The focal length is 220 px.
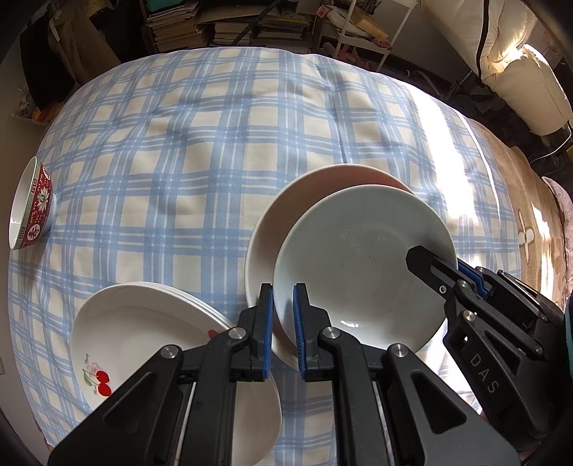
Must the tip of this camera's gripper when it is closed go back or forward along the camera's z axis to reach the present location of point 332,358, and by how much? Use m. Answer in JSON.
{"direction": "back", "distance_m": 0.063}

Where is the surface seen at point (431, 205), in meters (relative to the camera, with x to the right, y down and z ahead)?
(0.161, -0.031, 0.201)

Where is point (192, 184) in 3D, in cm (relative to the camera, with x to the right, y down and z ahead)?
(-7.9, -4.2, 17.7)

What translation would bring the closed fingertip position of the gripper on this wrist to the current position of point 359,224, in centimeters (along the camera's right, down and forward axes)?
(4.9, -4.0, 0.5)

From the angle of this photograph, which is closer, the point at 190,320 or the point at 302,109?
the point at 190,320

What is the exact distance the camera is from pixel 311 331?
8.1 cm

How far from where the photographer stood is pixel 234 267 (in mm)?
166

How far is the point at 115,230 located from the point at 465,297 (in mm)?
261

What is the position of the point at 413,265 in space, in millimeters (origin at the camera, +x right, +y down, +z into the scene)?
(86, 21, 128)

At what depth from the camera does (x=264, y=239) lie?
12.7cm

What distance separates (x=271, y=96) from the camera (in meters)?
0.209

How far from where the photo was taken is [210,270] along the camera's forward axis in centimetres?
16.3

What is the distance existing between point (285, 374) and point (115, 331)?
15.2 centimetres

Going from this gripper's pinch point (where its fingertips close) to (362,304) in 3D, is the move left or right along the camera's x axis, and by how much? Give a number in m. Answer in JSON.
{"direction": "right", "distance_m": 0.056}

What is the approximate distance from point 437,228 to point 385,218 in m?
0.036

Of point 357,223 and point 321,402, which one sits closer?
point 357,223

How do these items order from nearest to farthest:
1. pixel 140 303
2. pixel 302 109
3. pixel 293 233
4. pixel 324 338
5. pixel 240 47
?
pixel 324 338 → pixel 293 233 → pixel 140 303 → pixel 302 109 → pixel 240 47

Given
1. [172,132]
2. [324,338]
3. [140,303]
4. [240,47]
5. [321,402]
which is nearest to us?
[324,338]

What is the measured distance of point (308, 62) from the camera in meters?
0.243

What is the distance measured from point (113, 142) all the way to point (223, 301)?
21.7 centimetres

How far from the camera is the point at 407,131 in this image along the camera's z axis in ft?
0.727

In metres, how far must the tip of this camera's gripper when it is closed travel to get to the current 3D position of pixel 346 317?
0.050

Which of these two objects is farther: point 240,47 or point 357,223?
point 240,47

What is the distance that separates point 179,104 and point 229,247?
0.181 meters

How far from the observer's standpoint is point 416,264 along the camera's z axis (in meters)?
0.125

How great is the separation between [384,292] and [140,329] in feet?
0.638

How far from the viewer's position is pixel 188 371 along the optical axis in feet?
0.199
